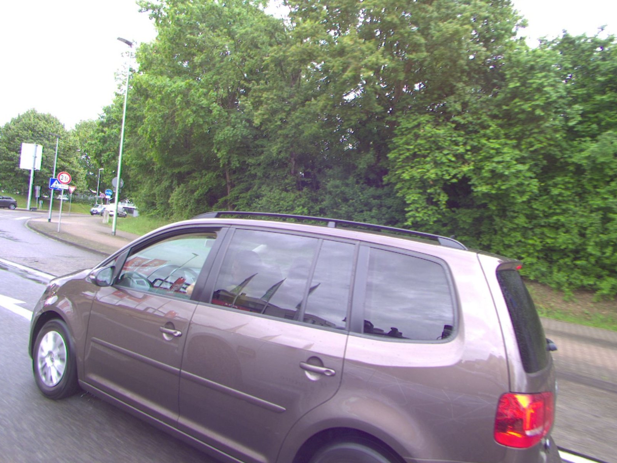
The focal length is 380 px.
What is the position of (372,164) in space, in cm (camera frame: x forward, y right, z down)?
(1509, 255, -254)

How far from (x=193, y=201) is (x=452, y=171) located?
1808 cm

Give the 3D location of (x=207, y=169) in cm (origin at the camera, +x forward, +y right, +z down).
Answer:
(2520, -661, -386)

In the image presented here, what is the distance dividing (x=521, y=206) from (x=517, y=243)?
1238 mm

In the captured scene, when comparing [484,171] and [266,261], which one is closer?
[266,261]

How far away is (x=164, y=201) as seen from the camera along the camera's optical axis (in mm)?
28824

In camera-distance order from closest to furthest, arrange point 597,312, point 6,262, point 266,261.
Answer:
point 266,261 → point 6,262 → point 597,312

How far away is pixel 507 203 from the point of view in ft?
42.8

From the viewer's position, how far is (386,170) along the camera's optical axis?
52.2 ft

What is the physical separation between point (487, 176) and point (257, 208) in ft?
51.5

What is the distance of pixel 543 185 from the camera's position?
13146 mm

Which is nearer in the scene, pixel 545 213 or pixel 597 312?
pixel 597 312

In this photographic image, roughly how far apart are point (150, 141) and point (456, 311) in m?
24.3

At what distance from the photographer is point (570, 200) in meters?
12.3

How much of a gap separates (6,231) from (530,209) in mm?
22572

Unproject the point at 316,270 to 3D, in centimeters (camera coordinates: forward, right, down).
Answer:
(312, 7, 31)

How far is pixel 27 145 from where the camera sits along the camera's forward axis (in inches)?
1892

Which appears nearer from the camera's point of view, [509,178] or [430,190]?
[509,178]

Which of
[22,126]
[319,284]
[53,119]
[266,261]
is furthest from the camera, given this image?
[53,119]

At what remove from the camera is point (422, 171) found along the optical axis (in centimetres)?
1248

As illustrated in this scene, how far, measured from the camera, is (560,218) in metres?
12.0

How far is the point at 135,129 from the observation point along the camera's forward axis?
25.2 metres

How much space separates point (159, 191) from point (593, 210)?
25.5 meters
